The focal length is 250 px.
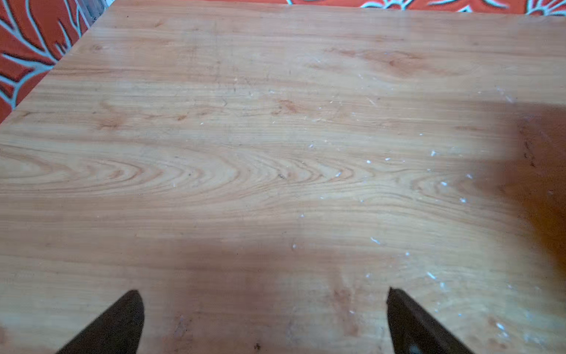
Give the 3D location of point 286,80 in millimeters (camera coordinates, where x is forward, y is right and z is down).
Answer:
(292, 3, -108)

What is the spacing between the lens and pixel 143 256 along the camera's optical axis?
171 millimetres

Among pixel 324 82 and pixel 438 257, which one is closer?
pixel 438 257

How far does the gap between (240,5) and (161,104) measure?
0.790 feet

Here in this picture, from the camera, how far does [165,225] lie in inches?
7.27

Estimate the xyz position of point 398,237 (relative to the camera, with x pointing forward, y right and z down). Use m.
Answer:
(0.198, 0.086, 0.042)

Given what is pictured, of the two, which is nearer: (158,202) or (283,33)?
(158,202)

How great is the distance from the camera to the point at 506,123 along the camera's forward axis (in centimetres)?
27.9

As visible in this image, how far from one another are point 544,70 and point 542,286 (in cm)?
29.7

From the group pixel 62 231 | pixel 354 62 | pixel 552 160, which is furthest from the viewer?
pixel 354 62

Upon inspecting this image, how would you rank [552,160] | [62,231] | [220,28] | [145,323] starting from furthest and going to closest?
[220,28] → [552,160] → [62,231] → [145,323]

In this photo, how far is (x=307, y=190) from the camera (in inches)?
8.41

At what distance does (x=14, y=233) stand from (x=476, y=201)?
362 mm

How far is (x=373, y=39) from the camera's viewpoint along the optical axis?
0.358 m

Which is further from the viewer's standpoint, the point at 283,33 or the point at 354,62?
the point at 283,33

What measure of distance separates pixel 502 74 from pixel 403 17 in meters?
0.160

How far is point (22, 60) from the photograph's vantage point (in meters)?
0.290

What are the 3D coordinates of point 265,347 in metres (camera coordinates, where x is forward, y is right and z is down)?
(0.153, -0.011, 0.094)

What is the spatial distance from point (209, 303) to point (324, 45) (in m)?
0.321

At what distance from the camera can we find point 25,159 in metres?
0.205

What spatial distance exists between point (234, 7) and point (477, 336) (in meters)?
0.455

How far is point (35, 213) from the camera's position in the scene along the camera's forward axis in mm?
180

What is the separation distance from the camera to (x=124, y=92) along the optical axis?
0.859 ft
